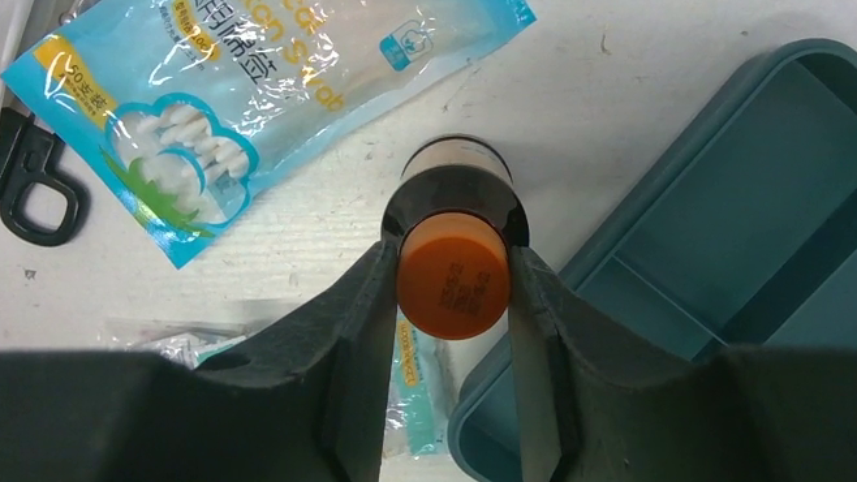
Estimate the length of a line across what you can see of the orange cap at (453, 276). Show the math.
Physical size ~ 3.1 cm
Edges: (453, 212), (453, 339)
Size in pixels = 339 - 212 = 127 px
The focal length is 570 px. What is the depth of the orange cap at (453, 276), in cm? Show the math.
Distance = focal length * physical size / size in pixels = 570 * 3.1 / 127 = 13.9 cm
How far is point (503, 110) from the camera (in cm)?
22.4
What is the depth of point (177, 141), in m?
0.21
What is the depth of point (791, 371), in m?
0.03
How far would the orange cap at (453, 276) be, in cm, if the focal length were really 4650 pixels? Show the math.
Distance = focal length * physical size / size in pixels = 4650 * 3.1 / 127 = 113.5 cm
